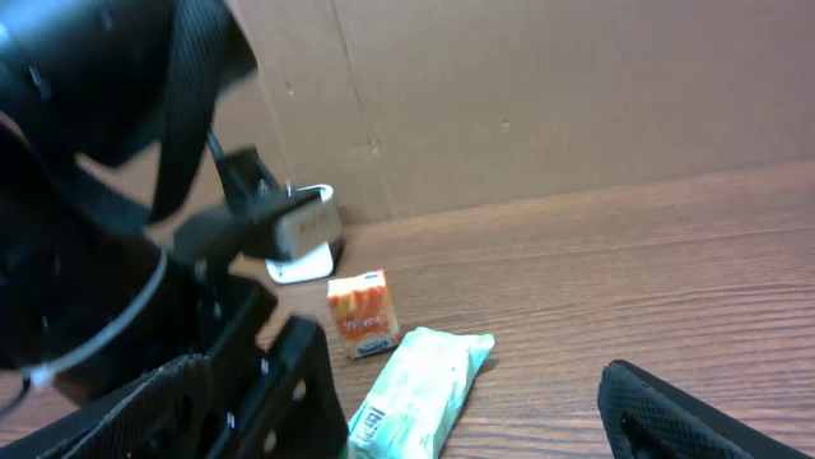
the pale green packet seen at (400, 425) position wrt fingertips - 0.3 cm to the left; 17.0 cm down; 13.0 cm forward.
